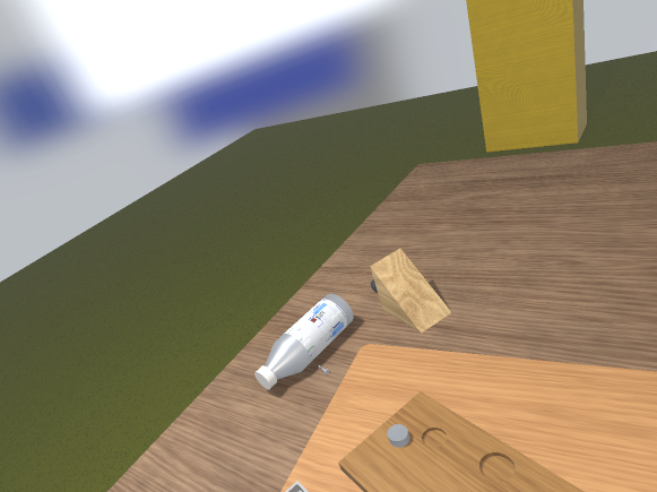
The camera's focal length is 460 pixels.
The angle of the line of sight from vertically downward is 64 deg.
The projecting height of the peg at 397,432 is 1.0 cm.
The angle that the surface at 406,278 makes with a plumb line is 47 deg.
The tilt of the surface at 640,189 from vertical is 90 deg.
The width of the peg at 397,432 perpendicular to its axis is 2.2 cm.
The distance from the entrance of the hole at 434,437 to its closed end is 0.4 cm.
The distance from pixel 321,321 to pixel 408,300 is 12.8 cm.
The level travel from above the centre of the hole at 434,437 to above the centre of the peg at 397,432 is 3.6 cm.
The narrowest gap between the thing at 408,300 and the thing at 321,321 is 5.0 cm.
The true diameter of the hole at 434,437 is 2.5 cm.
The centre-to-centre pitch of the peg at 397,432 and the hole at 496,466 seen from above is 9.8 cm.
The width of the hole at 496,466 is 3.1 cm.
